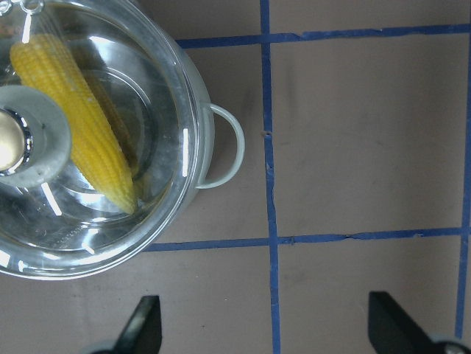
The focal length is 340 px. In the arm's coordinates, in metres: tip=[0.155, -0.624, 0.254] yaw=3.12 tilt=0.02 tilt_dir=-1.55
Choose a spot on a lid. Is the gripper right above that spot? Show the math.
Lid: pixel (98, 125)
Going straight down, the gripper lands at: (247, 206)
Offset right in the image ≈ -0.137 m
Offset up in the image ≈ 0.095 m
Image right, in the arm's axes = (cos(yaw), sin(yaw)) = (cos(3.12), sin(3.12)) = (-1.000, 0.022)
Image up, in the arm's axes = (-sin(yaw), cos(yaw)) = (-0.022, -1.000)
Move = offset right · image right + offset up · image up = -0.137 · (-1.000, 0.022) + 0.095 · (-0.022, -1.000) = (0.135, -0.098) m
New position = tip + move = (0.155, -0.624) + (0.135, -0.098) = (0.290, -0.722) m
Length of the move = √(0.135² + (-0.098)²) = 0.167 m
Lined up (within 0.02 m)? 0.167 ≥ 0.02, so no
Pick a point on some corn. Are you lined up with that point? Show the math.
Corn: pixel (43, 62)
Going straight down, the gripper lands at: (247, 206)
Offset right in the image ≈ -0.176 m
Offset up in the image ≈ 0.149 m
Image right, in the arm's axes = (cos(yaw), sin(yaw)) = (cos(3.12), sin(3.12)) = (-1.000, 0.022)
Image up, in the arm's axes = (-sin(yaw), cos(yaw)) = (-0.022, -1.000)
Move = offset right · image right + offset up · image up = -0.176 · (-1.000, 0.022) + 0.149 · (-0.022, -1.000) = (0.173, -0.153) m
New position = tip + move = (0.155, -0.624) + (0.173, -0.153) = (0.328, -0.777) m
Length of the move = √(0.173² + (-0.153)²) = 0.231 m
Lined up (within 0.02 m)? 0.231 ≥ 0.02, so no
